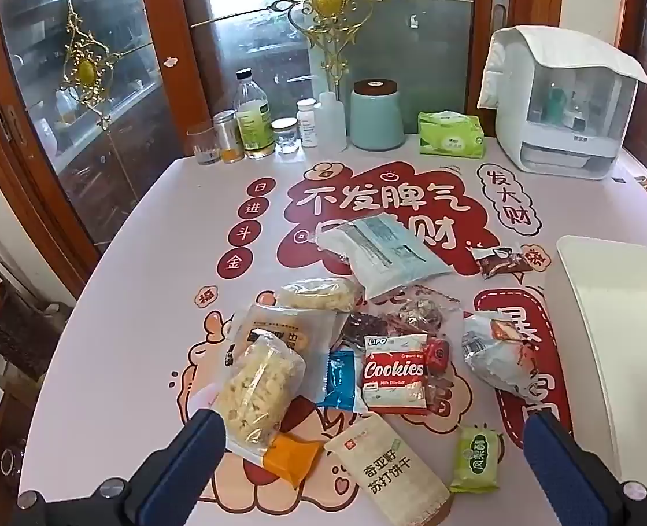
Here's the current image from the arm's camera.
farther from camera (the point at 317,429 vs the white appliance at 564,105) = white appliance at 564,105
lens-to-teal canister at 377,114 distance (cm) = 64
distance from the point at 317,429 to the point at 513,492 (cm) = 20
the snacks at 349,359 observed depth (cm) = 35
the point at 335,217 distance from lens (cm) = 55
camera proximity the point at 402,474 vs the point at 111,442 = point at 402,474
